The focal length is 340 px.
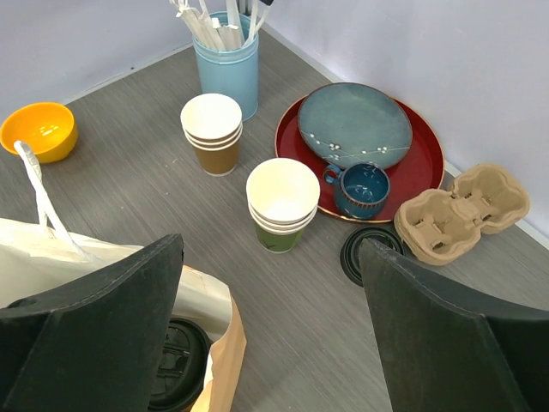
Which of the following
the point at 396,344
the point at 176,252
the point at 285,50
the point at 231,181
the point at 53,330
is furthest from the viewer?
the point at 285,50

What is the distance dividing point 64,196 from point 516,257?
73.7 cm

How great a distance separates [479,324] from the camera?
0.062m

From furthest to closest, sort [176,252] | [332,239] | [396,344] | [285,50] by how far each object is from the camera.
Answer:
[285,50]
[332,239]
[176,252]
[396,344]

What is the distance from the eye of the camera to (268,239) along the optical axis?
0.459 metres

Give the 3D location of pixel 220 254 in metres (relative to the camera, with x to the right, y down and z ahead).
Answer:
(-0.083, 0.074, 0.509)

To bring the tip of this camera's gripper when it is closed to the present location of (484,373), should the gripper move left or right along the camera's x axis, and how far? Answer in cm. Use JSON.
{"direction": "right", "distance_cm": 4.3}

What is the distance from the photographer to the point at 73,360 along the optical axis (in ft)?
0.228

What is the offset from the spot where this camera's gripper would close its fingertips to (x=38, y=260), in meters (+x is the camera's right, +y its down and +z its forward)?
(-0.200, 0.029, 0.134)

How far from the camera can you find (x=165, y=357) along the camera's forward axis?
0.315 meters

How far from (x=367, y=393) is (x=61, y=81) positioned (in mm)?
784

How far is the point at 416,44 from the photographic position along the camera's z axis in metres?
0.565

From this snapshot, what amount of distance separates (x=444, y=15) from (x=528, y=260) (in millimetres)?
405

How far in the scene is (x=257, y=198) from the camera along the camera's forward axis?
15.62 inches

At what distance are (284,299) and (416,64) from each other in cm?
46.2

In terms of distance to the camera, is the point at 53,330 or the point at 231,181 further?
the point at 231,181

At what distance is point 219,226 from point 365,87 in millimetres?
395

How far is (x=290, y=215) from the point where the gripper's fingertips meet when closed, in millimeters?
240

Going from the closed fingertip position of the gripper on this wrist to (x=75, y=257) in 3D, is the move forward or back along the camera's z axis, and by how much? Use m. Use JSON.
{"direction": "forward", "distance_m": 0.116}

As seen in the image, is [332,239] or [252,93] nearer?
[332,239]

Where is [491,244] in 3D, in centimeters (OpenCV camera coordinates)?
(35.0, 6.3, 54.1)

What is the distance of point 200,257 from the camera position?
1.660 ft

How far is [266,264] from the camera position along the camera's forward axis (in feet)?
1.658

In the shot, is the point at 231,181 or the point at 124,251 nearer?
the point at 124,251

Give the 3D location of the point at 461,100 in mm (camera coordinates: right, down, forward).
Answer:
(313, -176, 561)

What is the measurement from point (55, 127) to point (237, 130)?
33.5 cm

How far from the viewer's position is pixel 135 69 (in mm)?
695
